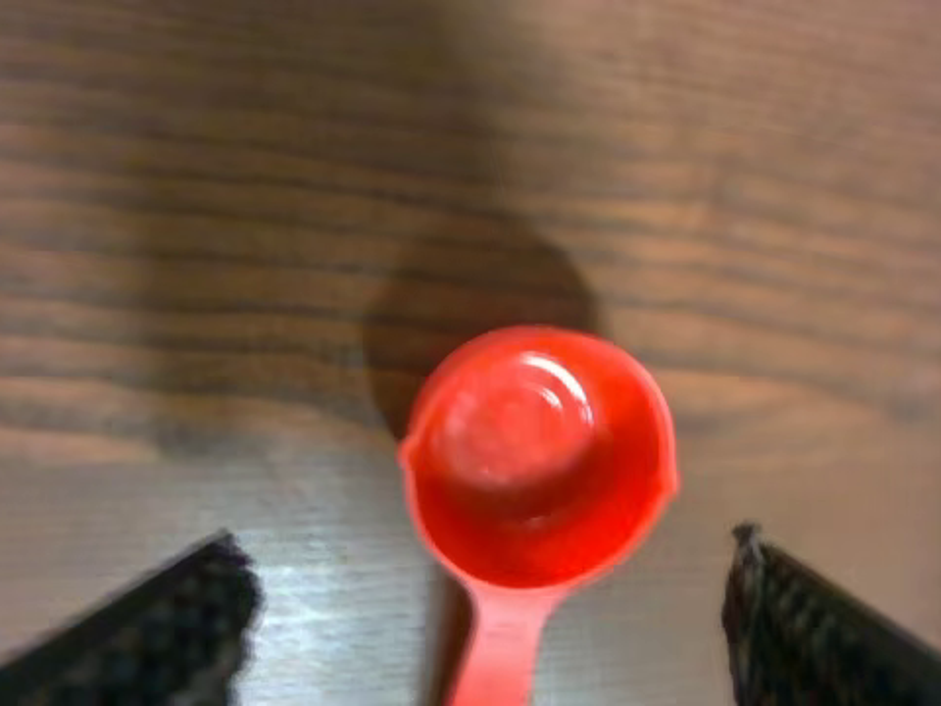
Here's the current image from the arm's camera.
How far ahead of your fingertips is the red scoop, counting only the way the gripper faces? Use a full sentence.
The along-axis distance from the fingertips to the red scoop works out to 3.1 in.

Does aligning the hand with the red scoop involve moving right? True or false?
true

